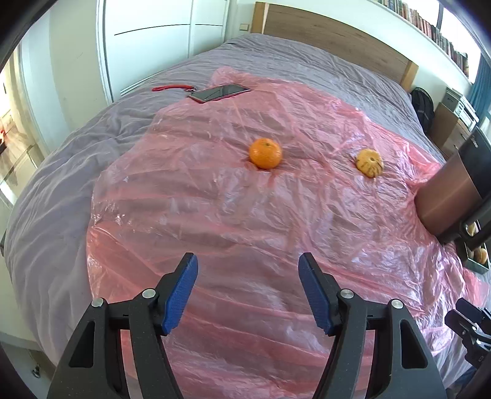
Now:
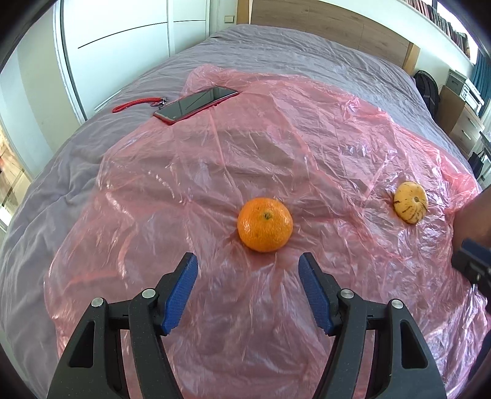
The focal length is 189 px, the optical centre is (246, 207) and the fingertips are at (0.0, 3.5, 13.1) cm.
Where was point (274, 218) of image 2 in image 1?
[272, 146]
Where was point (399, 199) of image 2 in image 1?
[358, 158]
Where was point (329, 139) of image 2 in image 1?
[310, 121]
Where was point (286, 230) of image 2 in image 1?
[278, 156]
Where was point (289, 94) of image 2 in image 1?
[287, 93]
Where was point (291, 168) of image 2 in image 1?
[283, 131]
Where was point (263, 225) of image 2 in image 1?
[264, 148]
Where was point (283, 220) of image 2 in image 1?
[277, 149]
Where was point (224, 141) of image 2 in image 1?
[242, 114]
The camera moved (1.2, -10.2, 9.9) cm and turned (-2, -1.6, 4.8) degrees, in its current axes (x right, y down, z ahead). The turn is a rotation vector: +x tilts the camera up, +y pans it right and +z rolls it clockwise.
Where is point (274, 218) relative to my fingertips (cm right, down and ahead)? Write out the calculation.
In image 1: (272, 146)
Lens distortion: small
Corrected for the turn = (272, 146) rotated by (2, 1.6, -4.8) degrees = (272, 136)
Parallax in y = 136 - 218 = -82 px
Pixels from centre = 136 - 207 = -71 px
Depth = (focal length * move down - pixels from centre * move ahead) / parallax = (189 * (-10.2) - (-71) * 9.9) / (-82) = (-1927.8 - (-702.9)) / (-82) = -1224.9 / (-82) = 14.9 cm
Right of the camera = (x - centre x) * depth / focal length = (274 - 246) * 14.9 / 189 = 2.2 cm
Down from the camera = (y - centre y) * depth / focal length = (218 - 207) * 14.9 / 189 = 0.9 cm
From the fingertips = (right, down, depth) - fingertips = (2.2, 0.9, 14.9) - (0.0, 3.5, 13.1) = (2.2, -2.6, 1.8) cm
Between the fingers? no
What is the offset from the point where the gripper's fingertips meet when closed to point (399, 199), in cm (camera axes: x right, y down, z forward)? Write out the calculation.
In image 1: (358, 158)
Lens distortion: too large to triangulate
Depth: about 17.2 cm
Right of the camera: about 18.5 cm
Down from the camera: about -1.0 cm
From the fingertips = (right, down, depth) - fingertips = (18.5, -1.0, 17.2) - (0.0, 3.5, 13.1) = (18.5, -4.5, 4.1) cm
Between the fingers? no
